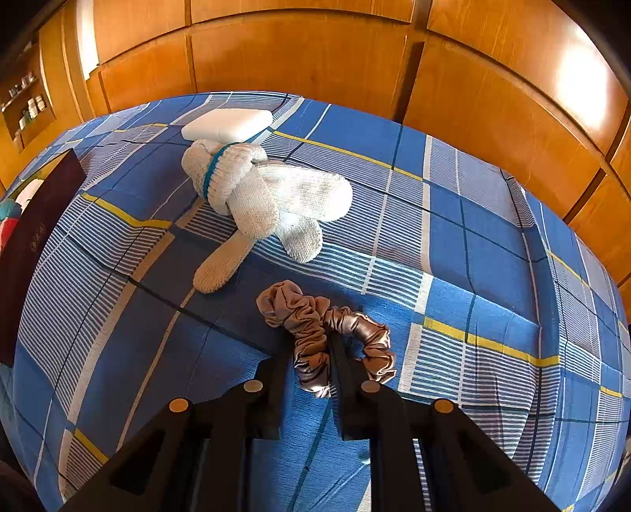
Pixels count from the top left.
Prompt: The spot at pixel (455,346) — depth (mm)?
Response: 126 millimeters

Prompt: Compute the depth of the spot at pixel (264,263) in camera coordinates. Measure in mm.
Response: 143 millimeters

Prompt: Which one is more in the foreground, the grey-brown satin scrunchie located at (316,335) or the blue checked sheet located at (473,243)?
Response: the grey-brown satin scrunchie

Prompt: Report the depth value at the spot at pixel (407,243). Measure in mm.
Response: 166 millimeters

Prompt: How far from the camera would you say the spot at pixel (160,160) is (mm)?
Response: 200 millimeters

Prompt: Who is nearer to the camera, the spot at pixel (118,312) or the spot at pixel (290,386)?
Response: the spot at pixel (290,386)

Prompt: how far the grey-brown satin scrunchie located at (316,335) from the blue checked sheet located at (473,243)
Measure in mm.
Response: 163 millimeters

